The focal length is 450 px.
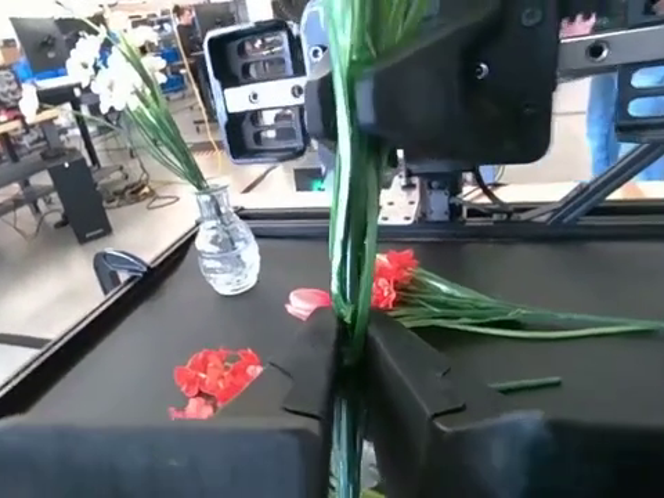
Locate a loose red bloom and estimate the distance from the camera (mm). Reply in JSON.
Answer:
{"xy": [216, 374], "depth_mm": 348}

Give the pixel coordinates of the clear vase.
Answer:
(227, 256)

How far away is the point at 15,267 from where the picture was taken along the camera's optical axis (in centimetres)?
288.2

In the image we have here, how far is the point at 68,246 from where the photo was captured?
3.09 metres

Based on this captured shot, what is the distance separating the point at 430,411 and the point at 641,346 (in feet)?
1.31

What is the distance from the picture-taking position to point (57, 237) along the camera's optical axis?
331.2 cm

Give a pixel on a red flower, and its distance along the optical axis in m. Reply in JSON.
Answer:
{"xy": [397, 281], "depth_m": 0.437}

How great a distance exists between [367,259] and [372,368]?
0.078 ft

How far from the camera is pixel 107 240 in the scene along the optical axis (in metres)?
3.15

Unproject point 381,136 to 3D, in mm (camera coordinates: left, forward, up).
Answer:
(-10, 95, 24)

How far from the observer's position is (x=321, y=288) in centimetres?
52.0

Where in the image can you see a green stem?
(368, 263)

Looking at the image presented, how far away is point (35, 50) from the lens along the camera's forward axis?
372.9 centimetres

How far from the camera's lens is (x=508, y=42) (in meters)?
0.12

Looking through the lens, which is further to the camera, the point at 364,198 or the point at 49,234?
the point at 49,234

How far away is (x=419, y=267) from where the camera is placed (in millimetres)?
533

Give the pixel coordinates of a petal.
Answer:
[307,300]

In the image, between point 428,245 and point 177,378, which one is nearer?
point 177,378

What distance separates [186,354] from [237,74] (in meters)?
0.33

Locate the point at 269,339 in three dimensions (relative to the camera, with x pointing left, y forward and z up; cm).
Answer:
(6.4, 44.7, -9.1)

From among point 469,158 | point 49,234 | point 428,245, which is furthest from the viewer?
point 49,234

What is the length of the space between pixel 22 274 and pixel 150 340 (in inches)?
115.27
